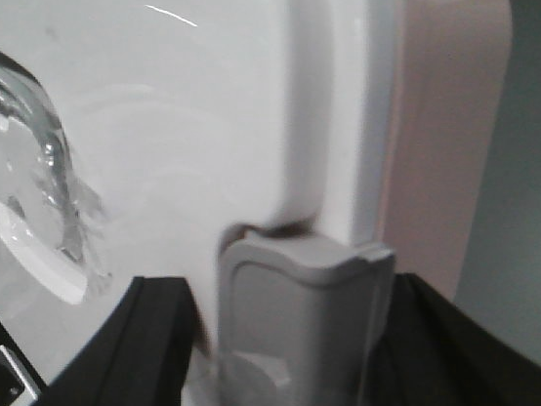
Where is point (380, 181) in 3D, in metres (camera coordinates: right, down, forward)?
(0.019, -0.004, 0.086)

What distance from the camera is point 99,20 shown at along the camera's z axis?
109 millimetres

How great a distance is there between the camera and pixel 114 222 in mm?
137

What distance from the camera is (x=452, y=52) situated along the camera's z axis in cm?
8.3

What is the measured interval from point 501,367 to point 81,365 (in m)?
0.07

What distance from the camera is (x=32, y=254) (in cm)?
20.4

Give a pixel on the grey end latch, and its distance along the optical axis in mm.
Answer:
[298, 329], 84 mm

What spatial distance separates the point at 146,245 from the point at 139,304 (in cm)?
3.1

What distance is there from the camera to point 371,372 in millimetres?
91

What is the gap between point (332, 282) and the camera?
0.08 meters

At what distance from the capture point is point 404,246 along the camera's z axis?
0.10 m

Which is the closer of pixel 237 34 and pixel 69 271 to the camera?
pixel 237 34

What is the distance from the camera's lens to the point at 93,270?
0.16 meters

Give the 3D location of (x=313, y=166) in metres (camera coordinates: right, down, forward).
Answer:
(0.008, -0.006, 0.085)

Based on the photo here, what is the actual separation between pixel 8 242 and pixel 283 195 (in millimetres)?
190

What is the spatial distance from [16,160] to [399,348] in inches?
5.86

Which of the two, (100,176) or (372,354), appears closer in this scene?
(372,354)
